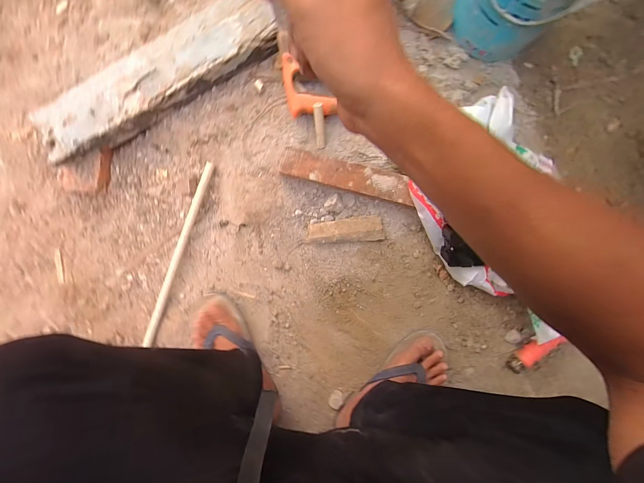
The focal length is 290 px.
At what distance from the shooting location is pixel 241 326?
1.914ft

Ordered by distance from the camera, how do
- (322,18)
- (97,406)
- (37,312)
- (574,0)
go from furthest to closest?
(37,312), (574,0), (97,406), (322,18)

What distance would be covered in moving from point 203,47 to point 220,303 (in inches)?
18.54

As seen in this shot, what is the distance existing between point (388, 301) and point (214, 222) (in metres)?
0.388

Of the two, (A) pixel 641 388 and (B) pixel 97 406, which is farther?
(B) pixel 97 406

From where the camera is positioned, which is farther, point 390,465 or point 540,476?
point 390,465

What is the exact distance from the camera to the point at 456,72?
579mm

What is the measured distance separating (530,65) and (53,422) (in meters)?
0.849

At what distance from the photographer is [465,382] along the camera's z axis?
22.51 inches

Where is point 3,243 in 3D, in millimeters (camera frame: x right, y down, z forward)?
(-702, 5, 646)

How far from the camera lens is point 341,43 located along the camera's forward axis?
0.545 feet

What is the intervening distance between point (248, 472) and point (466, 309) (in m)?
0.459

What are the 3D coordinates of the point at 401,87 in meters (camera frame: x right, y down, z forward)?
(0.045, -0.088, 0.168)

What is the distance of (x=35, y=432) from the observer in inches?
7.95

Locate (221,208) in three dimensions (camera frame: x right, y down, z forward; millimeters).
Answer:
(-206, -68, 600)

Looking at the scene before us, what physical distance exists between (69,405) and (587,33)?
93.6 centimetres

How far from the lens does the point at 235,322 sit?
57.5 centimetres

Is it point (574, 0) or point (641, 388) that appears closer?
point (641, 388)

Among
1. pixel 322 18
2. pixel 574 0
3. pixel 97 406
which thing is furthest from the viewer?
pixel 574 0

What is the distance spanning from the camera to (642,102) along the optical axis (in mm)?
571

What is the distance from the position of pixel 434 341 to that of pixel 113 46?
34.66 inches

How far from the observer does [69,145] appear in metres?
0.542

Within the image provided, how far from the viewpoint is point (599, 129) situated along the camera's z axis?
557mm
